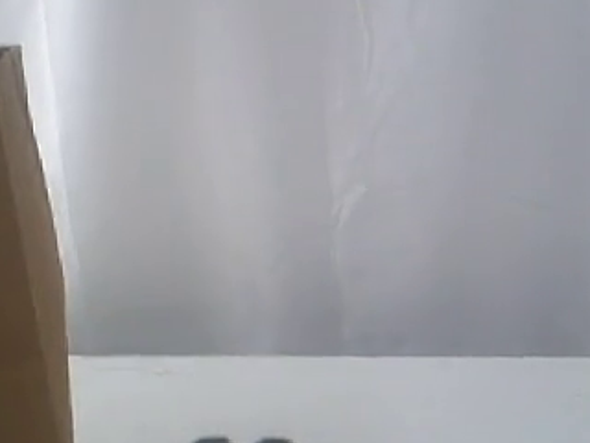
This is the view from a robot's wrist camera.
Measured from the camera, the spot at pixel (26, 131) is 0.444 m away.
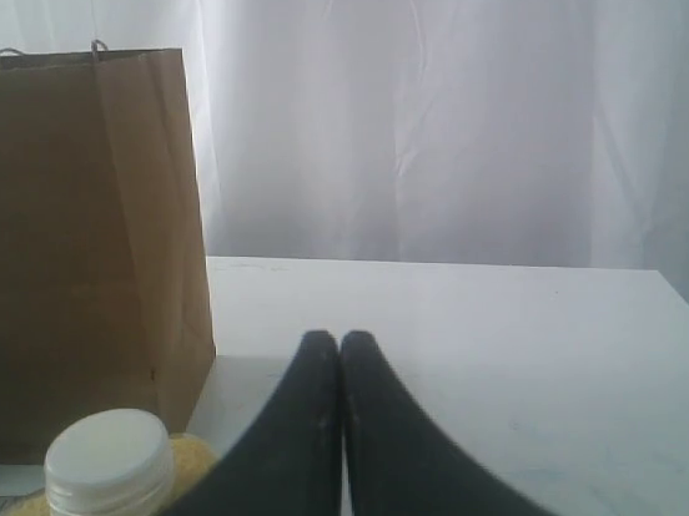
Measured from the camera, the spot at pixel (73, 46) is 0.804 m away.
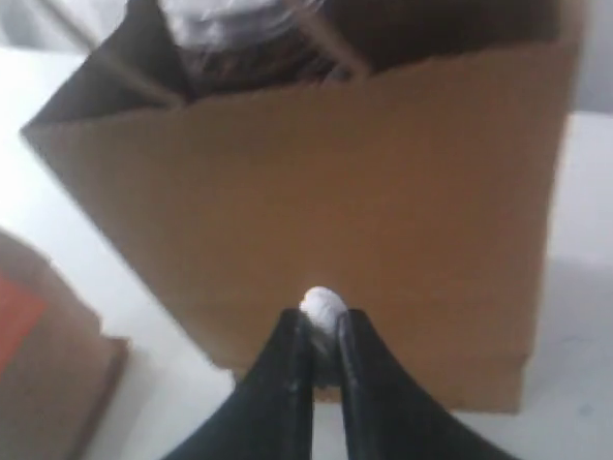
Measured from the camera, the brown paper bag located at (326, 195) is 0.207 m away.
